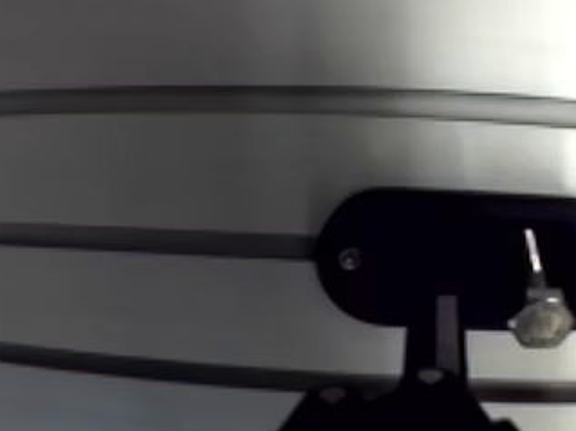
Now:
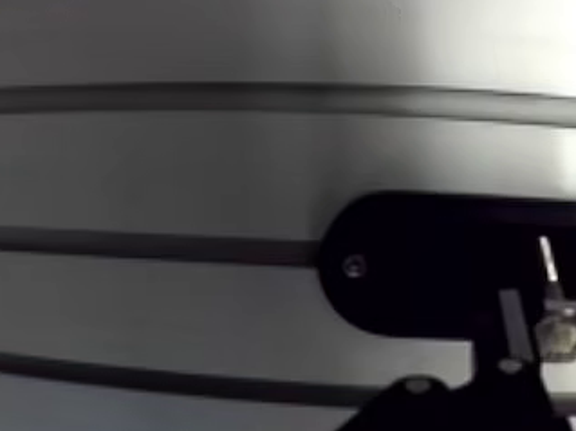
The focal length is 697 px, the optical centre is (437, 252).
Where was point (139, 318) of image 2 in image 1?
[146, 309]
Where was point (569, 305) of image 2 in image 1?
[551, 294]
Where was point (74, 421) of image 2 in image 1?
[83, 409]
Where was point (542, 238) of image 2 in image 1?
[527, 231]
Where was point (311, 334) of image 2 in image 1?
[309, 324]
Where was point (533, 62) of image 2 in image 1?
[518, 65]
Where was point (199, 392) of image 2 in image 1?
[202, 380]
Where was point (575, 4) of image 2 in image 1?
[557, 10]
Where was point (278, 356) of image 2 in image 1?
[278, 345]
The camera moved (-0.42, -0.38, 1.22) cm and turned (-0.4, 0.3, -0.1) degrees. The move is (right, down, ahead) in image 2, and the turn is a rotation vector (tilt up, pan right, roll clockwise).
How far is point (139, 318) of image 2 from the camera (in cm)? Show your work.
In image 1: (146, 309)
Lens distortion: too large to triangulate
Depth ≈ 22.4 cm
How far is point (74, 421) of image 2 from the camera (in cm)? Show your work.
In image 1: (83, 409)
Lens distortion: too large to triangulate
Depth ≈ 23.4 cm
